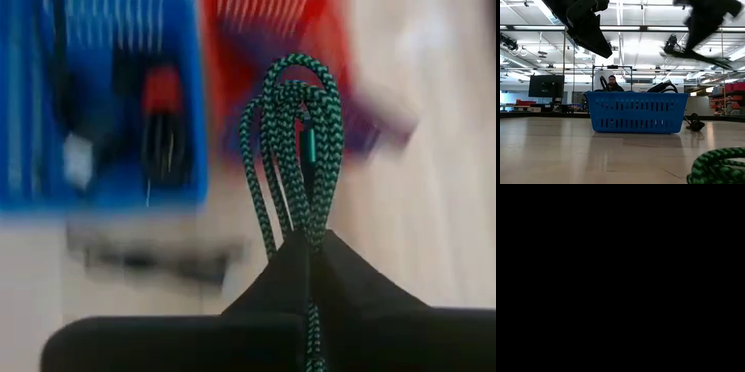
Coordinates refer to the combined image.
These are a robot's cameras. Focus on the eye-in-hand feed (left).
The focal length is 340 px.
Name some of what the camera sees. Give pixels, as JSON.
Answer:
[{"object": "green cable", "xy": [295, 136]}]

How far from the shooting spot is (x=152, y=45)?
10.52 inches

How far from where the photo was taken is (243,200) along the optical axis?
0.274 meters

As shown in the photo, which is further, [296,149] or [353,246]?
[353,246]

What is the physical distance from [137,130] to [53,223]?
89 mm

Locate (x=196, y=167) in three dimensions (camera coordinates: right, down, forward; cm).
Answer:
(-3.2, -1.1, 21.5)

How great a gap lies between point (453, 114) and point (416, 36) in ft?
0.308

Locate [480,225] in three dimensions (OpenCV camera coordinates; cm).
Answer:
(24.9, 4.3, 33.6)

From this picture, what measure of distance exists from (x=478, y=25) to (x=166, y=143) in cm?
40.6

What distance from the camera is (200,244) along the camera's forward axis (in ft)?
0.854

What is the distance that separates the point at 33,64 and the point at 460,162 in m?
0.389

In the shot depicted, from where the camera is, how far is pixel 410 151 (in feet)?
1.071

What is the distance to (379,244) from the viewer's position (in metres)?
0.301

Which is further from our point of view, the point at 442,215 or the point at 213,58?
the point at 442,215

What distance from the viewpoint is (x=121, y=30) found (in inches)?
10.17

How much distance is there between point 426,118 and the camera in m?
0.338

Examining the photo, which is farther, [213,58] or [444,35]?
[444,35]

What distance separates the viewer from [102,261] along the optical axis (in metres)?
0.242
